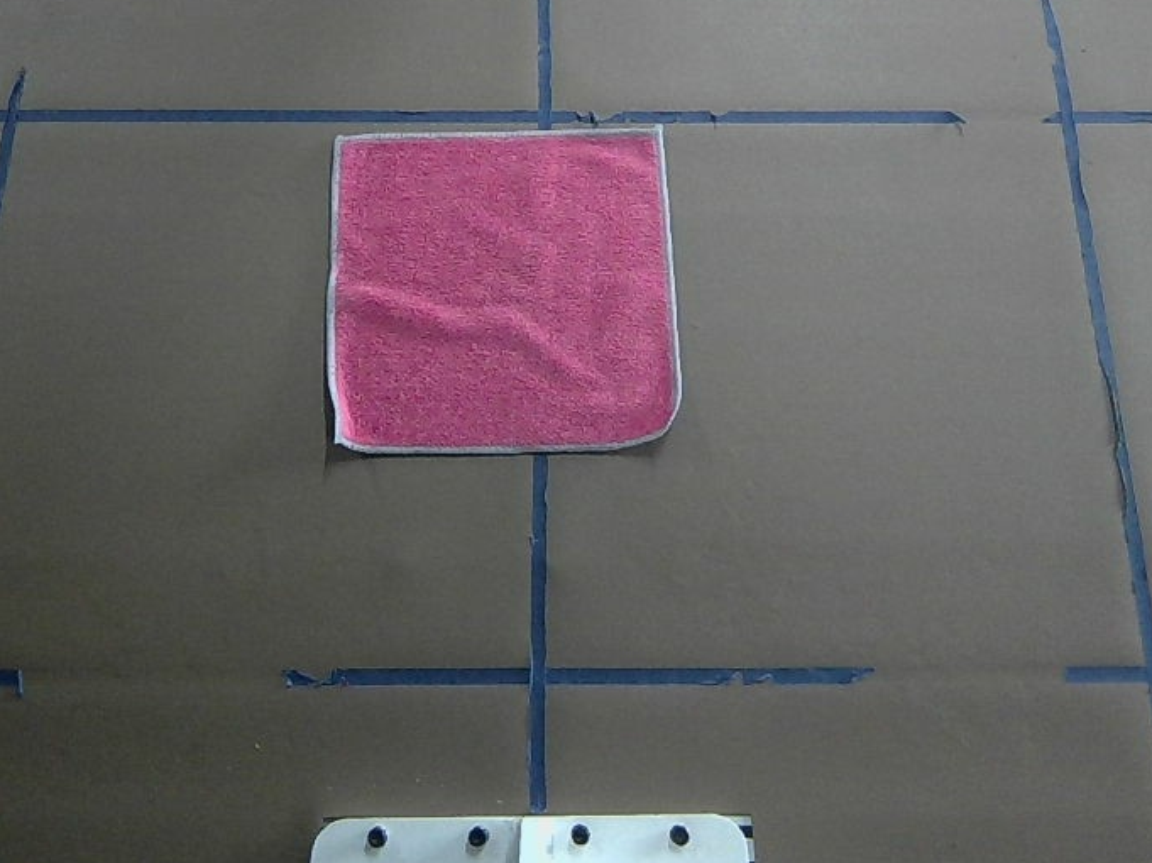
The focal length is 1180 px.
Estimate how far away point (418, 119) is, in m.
0.90
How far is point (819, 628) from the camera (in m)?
0.77
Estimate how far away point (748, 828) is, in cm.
72.3
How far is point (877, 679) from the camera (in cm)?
76.0
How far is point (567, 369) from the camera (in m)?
0.82
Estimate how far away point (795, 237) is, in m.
0.86
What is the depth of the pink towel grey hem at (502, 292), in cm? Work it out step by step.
True size ~ 24.0 cm
Endpoints: (499, 131), (506, 452)
Size in the image = sqrt((506 - 499)**2 + (452 - 131)**2) = 321 px
Depth = focal length * true size / size in the image = 1180 * 24.0 / 321 = 88.2 cm
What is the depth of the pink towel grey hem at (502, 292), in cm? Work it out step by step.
True size ~ 24.7 cm
Endpoints: (329, 295), (676, 288)
Size in the image = sqrt((676 - 329)**2 + (295 - 288)**2) = 347 px
Depth = focal length * true size / size in the image = 1180 * 24.7 / 347 = 84.0 cm
